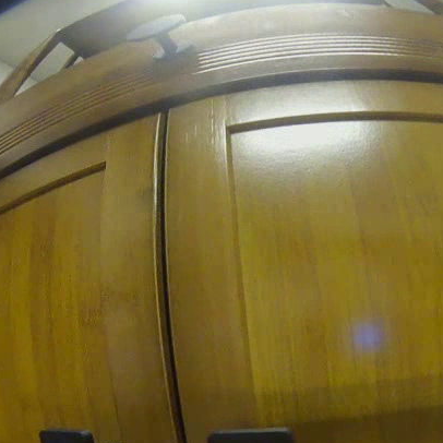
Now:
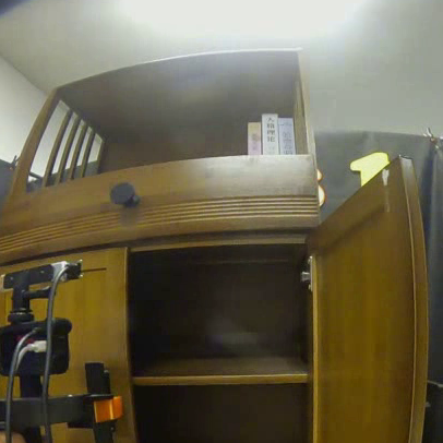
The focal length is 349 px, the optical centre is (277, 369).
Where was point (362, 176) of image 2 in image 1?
hidden
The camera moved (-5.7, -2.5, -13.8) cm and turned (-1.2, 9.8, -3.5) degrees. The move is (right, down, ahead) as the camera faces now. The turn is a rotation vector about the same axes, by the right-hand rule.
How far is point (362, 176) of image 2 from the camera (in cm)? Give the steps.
Same point in image 1: hidden, so can't triangulate
Estimated depth ≈ 107.4 cm
